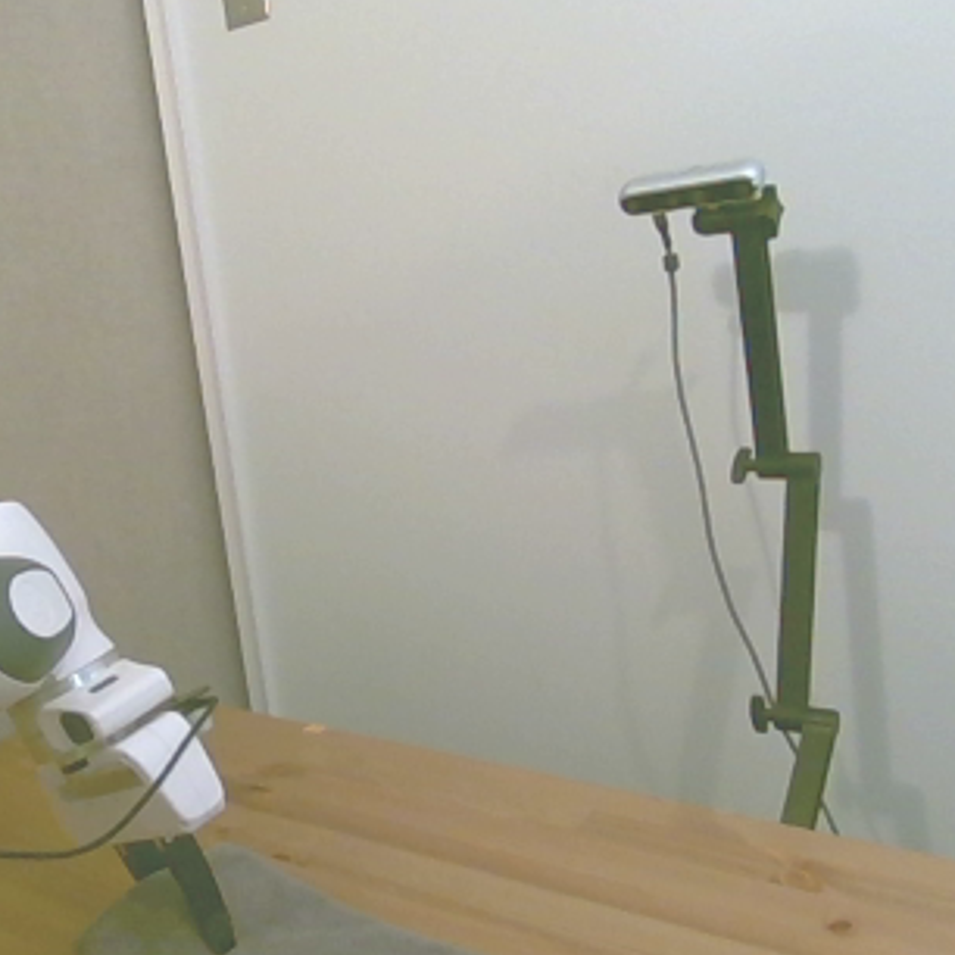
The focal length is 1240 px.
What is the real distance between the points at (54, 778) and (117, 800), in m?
0.086
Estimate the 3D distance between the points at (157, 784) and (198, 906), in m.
0.113
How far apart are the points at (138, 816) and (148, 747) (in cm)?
6.9
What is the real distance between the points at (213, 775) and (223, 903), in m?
0.111
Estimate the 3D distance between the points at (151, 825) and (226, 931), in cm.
9.8
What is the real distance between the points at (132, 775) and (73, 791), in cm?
10.6
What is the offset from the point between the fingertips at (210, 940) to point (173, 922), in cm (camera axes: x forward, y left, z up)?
1.2, 2.8, 1.0
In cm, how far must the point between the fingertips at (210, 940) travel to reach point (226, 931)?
3.2
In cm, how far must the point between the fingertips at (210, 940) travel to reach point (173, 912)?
3.5
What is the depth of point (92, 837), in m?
0.912
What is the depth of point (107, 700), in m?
0.804
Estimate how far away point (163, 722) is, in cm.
80.7
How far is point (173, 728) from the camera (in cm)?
80.5
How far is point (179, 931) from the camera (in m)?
0.895
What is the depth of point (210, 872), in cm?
85.3
